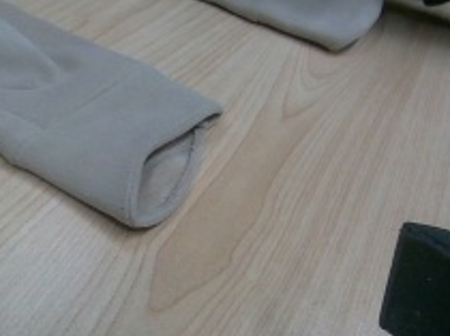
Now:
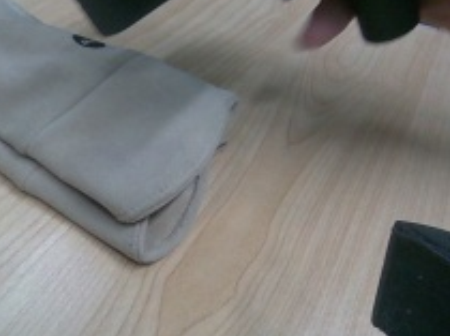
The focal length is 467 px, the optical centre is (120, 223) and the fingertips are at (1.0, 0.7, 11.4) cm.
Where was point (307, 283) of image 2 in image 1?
[304, 252]
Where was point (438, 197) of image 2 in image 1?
[438, 167]
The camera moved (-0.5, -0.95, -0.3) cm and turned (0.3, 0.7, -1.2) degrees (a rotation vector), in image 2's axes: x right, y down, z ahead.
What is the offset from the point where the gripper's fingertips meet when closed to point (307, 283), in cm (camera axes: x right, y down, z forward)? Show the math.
Same point in image 1: (304, 252)
Lens distortion: small
Corrected for the turn = (304, 252) rotated by (-0.3, -0.7, 1.2) degrees = (297, 258)
Disparity in y = 258 - 283 = -25 px
Pixels from centre = 258 - 223 = 35 px
Depth = (focal length * move down - pixels from centre * move ahead) / disparity = (467 * (-0.95) - 35 * (-0.3)) / (-25) = (-443.65 - (-10.5)) / (-25) = -433.15 / (-25) = 17.3 cm
Right of the camera = (x - centre x) * depth / focal length = (307 - 120) * 17.3 / 467 = 6.9 cm
Down from the camera = (y - centre y) * depth / focal length = (283 - 223) * 17.3 / 467 = 2.2 cm
Offset = (right, down, depth) - fingertips = (6.9, 2.2, 17.3) - (1.0, 0.7, 11.4) = (5.9, 1.5, 5.9) cm
If I closed now, would that point be between the fingertips? no
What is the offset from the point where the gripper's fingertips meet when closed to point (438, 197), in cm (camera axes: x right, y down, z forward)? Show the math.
Same point in image 1: (438, 167)
Lens distortion: small, but the point shifts too little to triangulate reliably
Estimated depth ~ 21.1 cm
Right of the camera = (x - centre x) * depth / focal length = (438 - 120) * 21.1 / 467 = 14.4 cm
Down from the camera = (y - centre y) * depth / focal length = (197 - 223) * 21.1 / 467 = -1.2 cm
Offset = (right, down, depth) - fingertips = (14.4, -1.2, 21.1) - (1.0, 0.7, 11.4) = (13.4, -1.9, 9.7) cm
If I closed now, would that point be between the fingertips? no
